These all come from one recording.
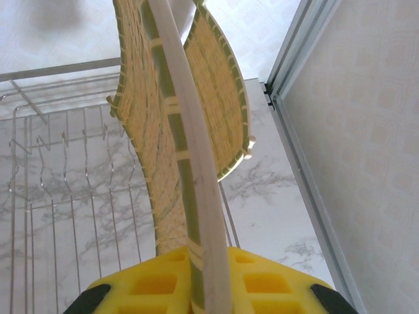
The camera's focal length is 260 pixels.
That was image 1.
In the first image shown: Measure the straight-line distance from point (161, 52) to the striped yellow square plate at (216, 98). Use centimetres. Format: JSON {"result_cm": 27.1}
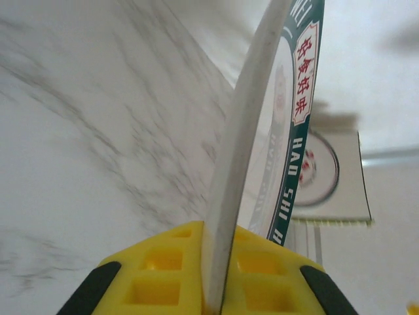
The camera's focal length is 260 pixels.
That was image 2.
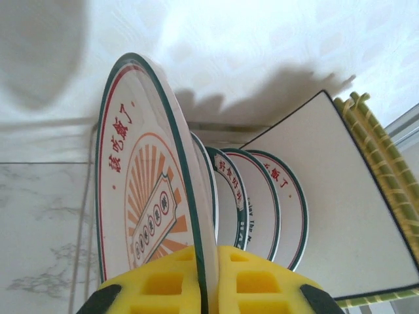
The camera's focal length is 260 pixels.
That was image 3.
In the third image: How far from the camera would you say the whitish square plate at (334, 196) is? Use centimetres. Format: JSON {"result_cm": 27.2}
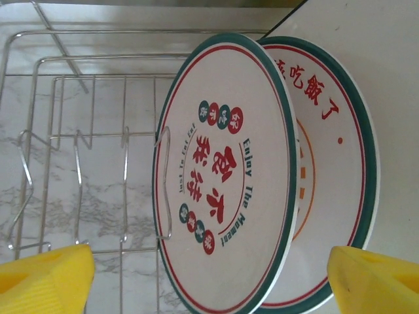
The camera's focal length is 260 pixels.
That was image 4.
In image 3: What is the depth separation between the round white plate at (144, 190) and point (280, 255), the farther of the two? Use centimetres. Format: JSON {"result_cm": 11.8}
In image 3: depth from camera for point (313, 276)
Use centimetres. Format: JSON {"result_cm": 26.9}
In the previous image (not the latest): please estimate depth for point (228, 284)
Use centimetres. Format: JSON {"result_cm": 6.4}
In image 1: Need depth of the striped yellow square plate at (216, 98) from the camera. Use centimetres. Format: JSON {"result_cm": 32.7}
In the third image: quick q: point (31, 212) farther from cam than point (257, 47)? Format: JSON {"result": true}
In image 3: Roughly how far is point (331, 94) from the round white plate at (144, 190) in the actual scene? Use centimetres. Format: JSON {"result_cm": 30.6}
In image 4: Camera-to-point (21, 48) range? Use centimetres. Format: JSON {"result_cm": 24.0}
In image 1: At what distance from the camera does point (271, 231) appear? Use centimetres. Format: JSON {"result_cm": 43.9}
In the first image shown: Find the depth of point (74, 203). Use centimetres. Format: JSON {"result_cm": 43.1}
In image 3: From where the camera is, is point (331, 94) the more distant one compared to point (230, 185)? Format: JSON {"result": true}
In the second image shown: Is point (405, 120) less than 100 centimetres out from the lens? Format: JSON {"result": true}
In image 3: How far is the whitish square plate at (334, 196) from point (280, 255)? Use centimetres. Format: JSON {"result_cm": 8.7}
